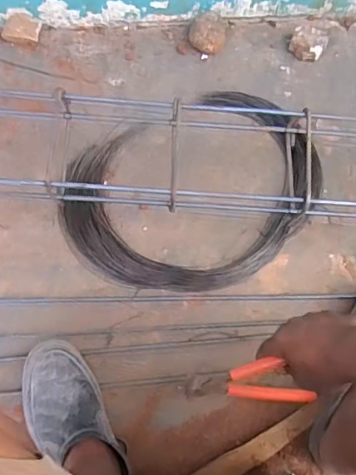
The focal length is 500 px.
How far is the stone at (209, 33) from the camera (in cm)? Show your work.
Edges: (207, 11), (207, 56)
Real span ≈ 8.1 cm
Span in the image = 56 − 11 = 45 px
Distance = focal length × real span / span in the image = 500 × 8.1 / 45 = 90.0 cm
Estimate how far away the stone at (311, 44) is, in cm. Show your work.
Edges: (288, 43), (328, 43)
Real span ≈ 7.3 cm
Span in the image = 328 − 288 = 40 px
Distance = focal length × real span / span in the image = 500 × 7.3 / 40 = 91.2 cm
